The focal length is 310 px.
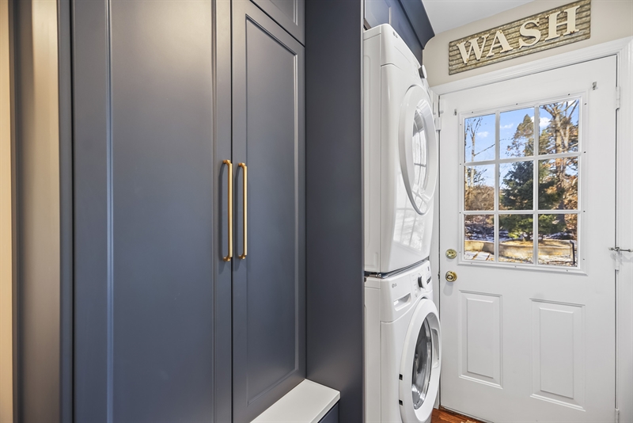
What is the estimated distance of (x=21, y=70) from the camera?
1.95 feet

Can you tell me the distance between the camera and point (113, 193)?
0.65m

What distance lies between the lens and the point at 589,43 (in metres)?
1.63

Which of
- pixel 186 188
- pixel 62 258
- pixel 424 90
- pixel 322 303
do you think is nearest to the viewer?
pixel 62 258

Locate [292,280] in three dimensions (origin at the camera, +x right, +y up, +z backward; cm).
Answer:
(-9, -26, -118)

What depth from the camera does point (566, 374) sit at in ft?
5.52

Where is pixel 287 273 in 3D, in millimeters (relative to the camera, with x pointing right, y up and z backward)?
(-107, -230, -1155)

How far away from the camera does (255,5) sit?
1.00 m

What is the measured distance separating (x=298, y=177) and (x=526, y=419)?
192 cm

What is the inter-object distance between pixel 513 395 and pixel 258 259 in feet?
5.91

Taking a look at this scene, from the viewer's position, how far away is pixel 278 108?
44.2 inches

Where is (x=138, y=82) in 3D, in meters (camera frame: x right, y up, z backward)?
(-0.40, 0.29, -0.70)

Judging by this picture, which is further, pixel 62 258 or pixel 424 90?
pixel 424 90

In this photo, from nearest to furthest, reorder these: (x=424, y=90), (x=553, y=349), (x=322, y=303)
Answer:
1. (x=322, y=303)
2. (x=424, y=90)
3. (x=553, y=349)

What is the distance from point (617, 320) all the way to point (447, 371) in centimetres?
94

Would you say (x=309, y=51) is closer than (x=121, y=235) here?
No

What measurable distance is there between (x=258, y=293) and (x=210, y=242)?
0.85 feet

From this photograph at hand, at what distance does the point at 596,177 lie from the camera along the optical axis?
1.61 m

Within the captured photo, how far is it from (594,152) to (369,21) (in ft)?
4.45

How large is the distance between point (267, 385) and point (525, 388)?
5.23ft

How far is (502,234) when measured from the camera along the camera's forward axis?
1862 millimetres

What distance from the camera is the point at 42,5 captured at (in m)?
0.57

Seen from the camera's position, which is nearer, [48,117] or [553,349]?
[48,117]
